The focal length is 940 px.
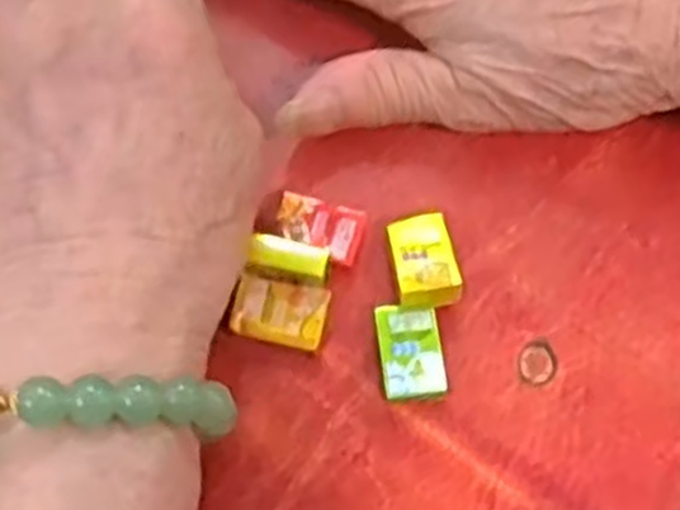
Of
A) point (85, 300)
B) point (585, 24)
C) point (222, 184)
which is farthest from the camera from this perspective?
point (585, 24)

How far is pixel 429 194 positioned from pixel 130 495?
129 millimetres

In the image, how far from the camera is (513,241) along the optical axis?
27.0 cm

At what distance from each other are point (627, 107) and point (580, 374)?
0.074 meters

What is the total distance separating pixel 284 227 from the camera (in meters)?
0.263

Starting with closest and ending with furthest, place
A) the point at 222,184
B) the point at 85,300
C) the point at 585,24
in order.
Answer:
the point at 85,300 < the point at 222,184 < the point at 585,24

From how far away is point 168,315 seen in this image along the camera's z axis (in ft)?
0.667

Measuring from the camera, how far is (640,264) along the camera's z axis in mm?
269

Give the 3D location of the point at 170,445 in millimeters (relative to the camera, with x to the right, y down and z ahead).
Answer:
(-35, 40, 194)

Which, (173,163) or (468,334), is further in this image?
(468,334)

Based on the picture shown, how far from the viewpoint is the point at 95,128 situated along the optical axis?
0.211m

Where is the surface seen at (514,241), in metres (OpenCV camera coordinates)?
(0.050, -0.004, 0.270)

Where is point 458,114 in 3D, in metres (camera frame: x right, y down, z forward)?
(0.033, -0.039, 0.265)

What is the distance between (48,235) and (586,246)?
0.149 meters

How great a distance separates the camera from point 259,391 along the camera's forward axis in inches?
10.14

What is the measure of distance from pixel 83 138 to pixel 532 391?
13.6 cm

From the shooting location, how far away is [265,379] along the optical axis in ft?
0.849

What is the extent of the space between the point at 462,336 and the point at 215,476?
7.7 centimetres

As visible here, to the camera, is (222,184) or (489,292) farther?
(489,292)

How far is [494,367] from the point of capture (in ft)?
0.851

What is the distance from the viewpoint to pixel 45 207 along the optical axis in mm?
209
